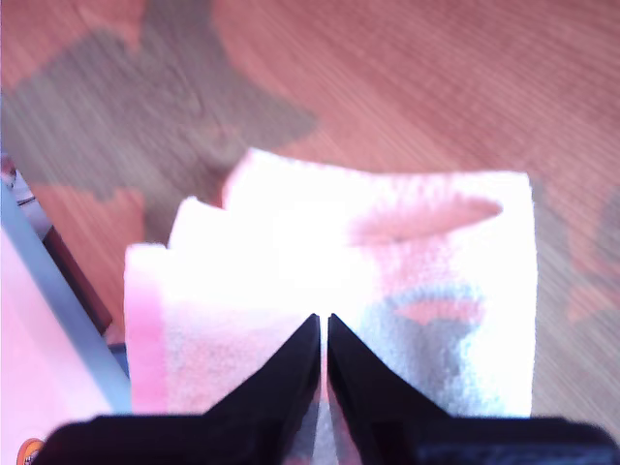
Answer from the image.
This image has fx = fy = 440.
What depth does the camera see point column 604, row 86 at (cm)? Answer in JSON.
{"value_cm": 14.3}

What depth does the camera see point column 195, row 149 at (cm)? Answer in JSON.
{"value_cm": 21.5}

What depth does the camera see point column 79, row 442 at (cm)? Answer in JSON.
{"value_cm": 5.3}

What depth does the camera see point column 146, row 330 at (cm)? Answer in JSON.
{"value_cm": 18.8}

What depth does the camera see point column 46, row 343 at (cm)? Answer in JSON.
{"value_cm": 25.4}

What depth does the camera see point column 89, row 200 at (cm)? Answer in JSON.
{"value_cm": 24.5}

